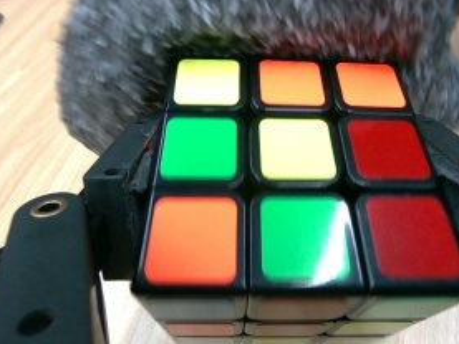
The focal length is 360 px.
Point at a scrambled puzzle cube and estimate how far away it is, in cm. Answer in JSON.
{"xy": [294, 171], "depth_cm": 7.6}
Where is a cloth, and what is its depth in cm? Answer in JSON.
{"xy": [260, 22], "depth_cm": 10.1}
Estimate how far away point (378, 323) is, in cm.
7.5
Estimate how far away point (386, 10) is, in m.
0.105
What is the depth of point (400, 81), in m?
0.098
